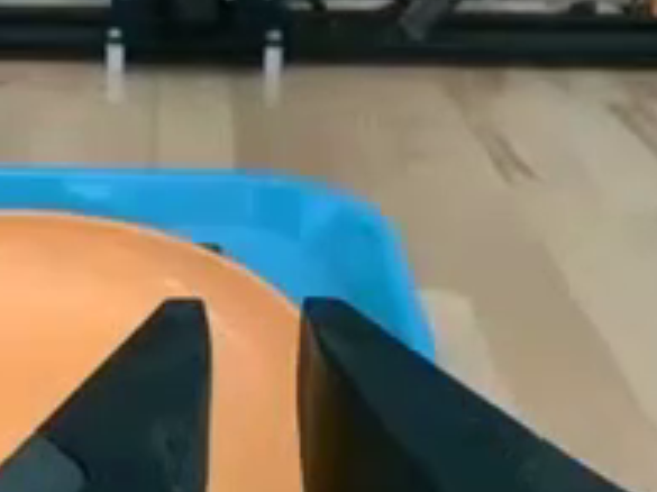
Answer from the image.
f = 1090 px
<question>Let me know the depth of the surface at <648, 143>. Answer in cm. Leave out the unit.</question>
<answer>67.7</answer>
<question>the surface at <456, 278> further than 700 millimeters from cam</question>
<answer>nope</answer>
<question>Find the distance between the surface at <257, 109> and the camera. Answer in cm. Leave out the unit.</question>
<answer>67.9</answer>
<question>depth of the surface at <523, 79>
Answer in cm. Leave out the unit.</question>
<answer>76.7</answer>
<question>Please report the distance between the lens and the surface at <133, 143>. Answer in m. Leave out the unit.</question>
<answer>0.620</answer>
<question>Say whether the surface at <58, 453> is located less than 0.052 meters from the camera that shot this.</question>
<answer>nope</answer>
